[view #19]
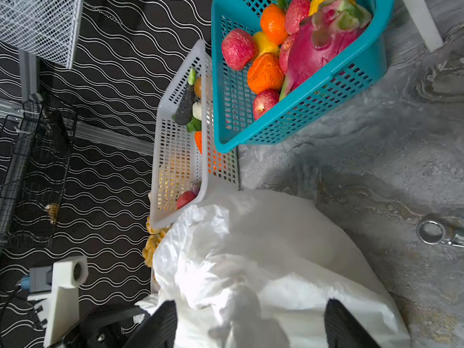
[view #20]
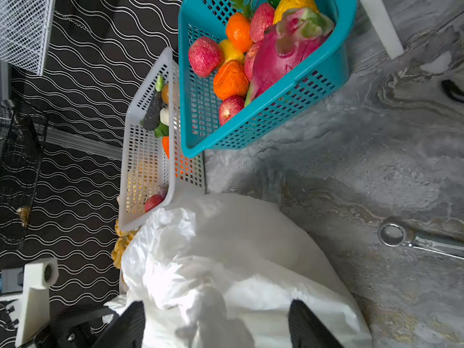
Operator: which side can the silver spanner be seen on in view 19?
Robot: right
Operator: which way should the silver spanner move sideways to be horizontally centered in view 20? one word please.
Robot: left
